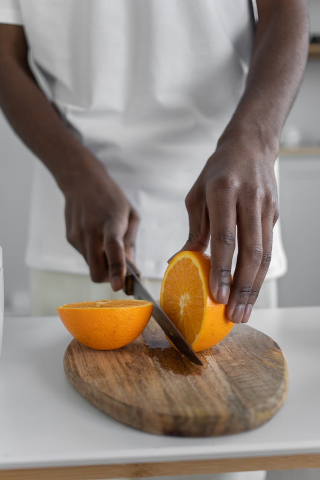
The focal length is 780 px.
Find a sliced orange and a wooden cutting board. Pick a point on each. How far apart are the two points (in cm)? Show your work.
Sliced orange: at (193, 301), depth ≈ 62.4 cm
Wooden cutting board: at (182, 384), depth ≈ 56.9 cm
Difference across the image ≈ 5.7 cm
Depth difference = 62.4 − 56.9 = 5.5 cm
Total distance = √(difference across the image² + depth difference²) = √(5.7² + 5.5²) = 7.9 cm
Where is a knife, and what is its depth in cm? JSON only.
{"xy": [158, 312], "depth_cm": 66.9}
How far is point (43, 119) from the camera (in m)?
0.882
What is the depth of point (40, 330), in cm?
73.3
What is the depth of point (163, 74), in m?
0.887
